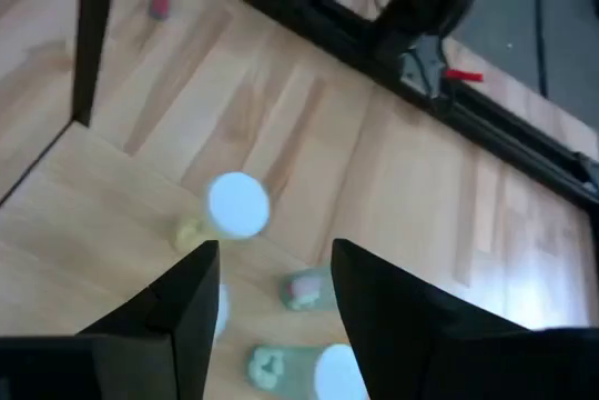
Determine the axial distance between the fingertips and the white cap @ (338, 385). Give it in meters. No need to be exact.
0.06 meters
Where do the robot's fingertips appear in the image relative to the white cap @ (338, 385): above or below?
above
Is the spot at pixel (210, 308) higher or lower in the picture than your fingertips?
lower
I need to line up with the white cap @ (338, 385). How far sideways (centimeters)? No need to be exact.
4 centimeters to the right
